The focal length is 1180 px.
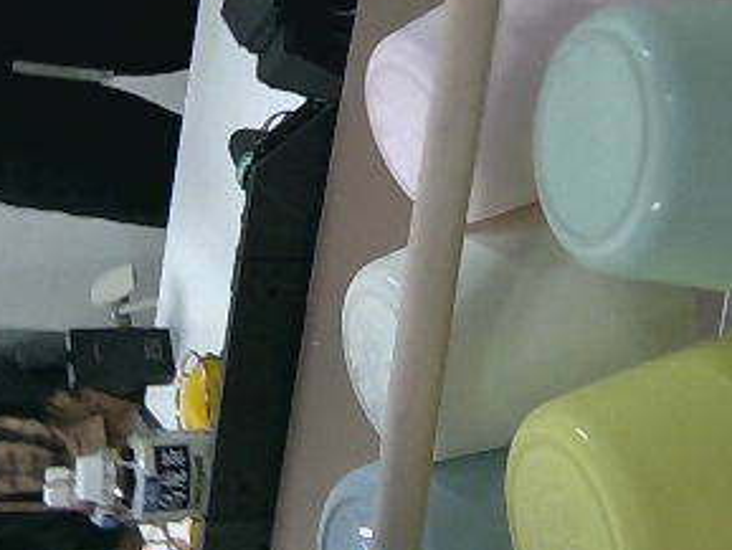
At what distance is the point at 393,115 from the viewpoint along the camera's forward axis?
0.328 metres

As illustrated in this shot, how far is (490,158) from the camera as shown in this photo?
30.7 centimetres

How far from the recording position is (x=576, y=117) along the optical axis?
0.245 metres

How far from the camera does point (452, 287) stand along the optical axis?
11.10 inches

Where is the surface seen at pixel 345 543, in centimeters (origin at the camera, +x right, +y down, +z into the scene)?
(-0.5, 7.6, 34.7)

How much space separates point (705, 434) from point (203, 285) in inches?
44.10

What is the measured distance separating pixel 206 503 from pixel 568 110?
629mm

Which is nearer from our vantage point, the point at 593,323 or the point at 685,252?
the point at 685,252

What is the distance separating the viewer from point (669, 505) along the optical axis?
0.231 m

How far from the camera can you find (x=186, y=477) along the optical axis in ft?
2.901

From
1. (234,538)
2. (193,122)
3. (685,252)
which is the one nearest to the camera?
(685,252)

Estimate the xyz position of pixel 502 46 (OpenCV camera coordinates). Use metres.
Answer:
(0.036, -0.059, 0.302)

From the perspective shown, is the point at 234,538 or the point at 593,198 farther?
the point at 234,538

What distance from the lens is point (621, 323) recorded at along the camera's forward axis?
1.058ft

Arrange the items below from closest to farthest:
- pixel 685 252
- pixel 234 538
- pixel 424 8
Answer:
1. pixel 685 252
2. pixel 424 8
3. pixel 234 538

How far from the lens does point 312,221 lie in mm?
782

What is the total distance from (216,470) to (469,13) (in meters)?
0.600

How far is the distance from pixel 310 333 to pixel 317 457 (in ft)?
0.263

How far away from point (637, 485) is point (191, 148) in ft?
3.976

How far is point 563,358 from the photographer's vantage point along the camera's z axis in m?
0.319

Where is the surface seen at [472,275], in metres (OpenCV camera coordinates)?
(0.029, 0.000, 0.320)

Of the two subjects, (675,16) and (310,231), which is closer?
(675,16)

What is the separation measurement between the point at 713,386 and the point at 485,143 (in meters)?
0.090
